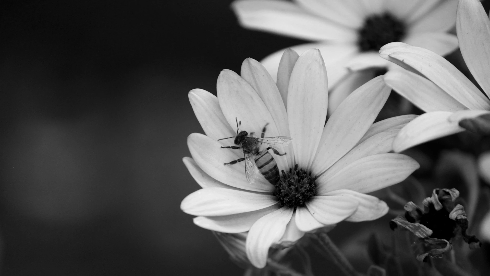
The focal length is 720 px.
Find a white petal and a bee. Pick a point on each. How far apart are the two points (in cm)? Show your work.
White petal: pixel (307, 105), depth ≈ 14.5 cm
Bee: pixel (257, 153), depth ≈ 15.4 cm
Difference in the image plane ≈ 1.4 cm
Depth difference = 15.4 − 14.5 = 0.9 cm
Straight-line distance = √(difference in the image plane² + depth difference²) = √(1.4² + 0.9²) = 1.7 cm
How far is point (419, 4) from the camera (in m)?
0.174
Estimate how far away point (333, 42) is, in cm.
18.4
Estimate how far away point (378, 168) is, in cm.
13.3
